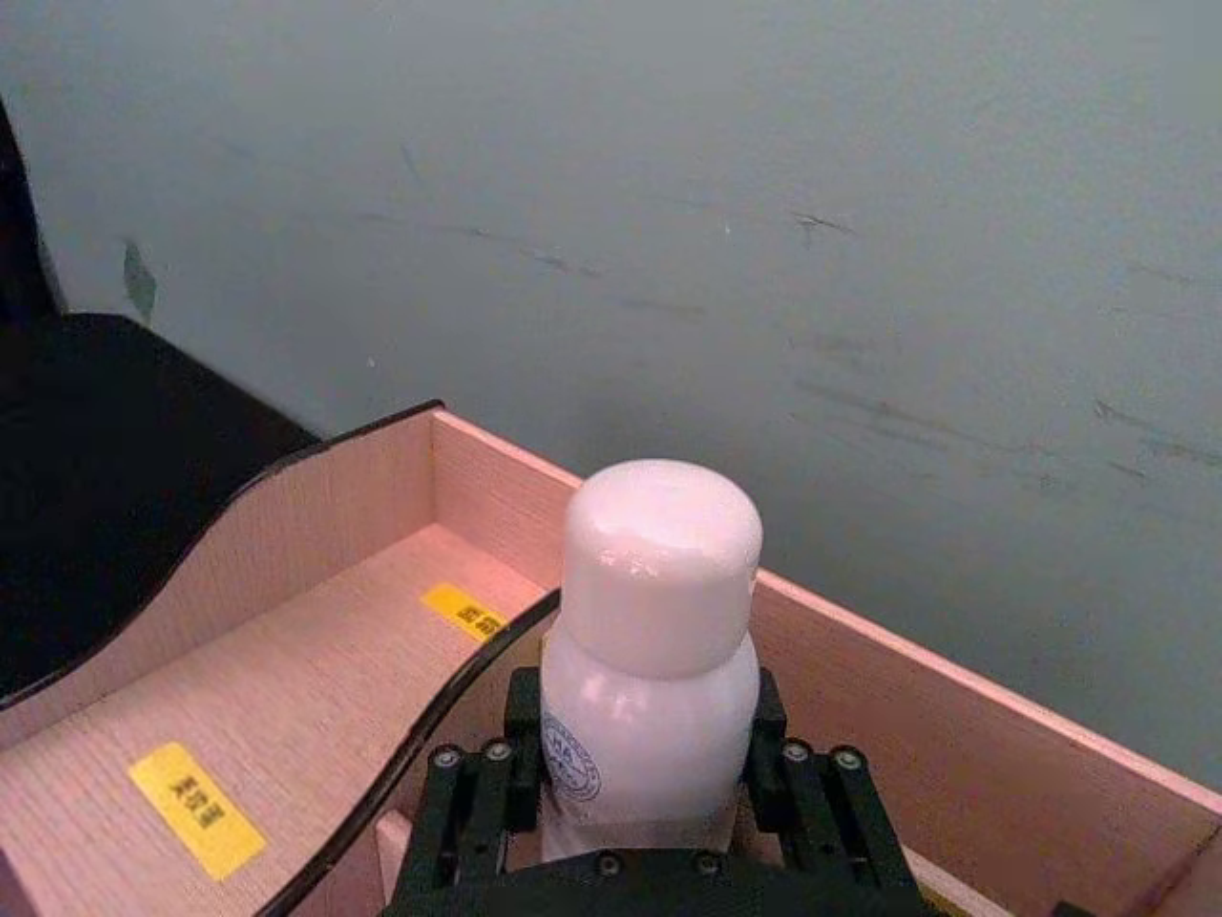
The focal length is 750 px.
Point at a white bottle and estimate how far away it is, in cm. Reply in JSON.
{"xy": [650, 612], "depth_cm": 11.8}
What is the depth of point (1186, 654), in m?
0.240
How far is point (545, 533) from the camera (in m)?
0.281
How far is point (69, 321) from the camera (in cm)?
68.7
